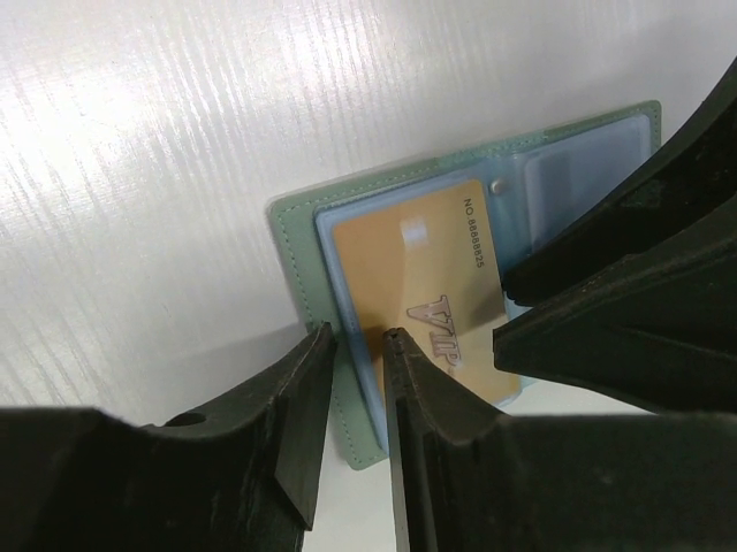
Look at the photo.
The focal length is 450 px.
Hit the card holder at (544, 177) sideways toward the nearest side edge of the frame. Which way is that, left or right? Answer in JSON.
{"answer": "right"}

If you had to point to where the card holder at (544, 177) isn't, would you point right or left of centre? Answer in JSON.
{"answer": "left"}

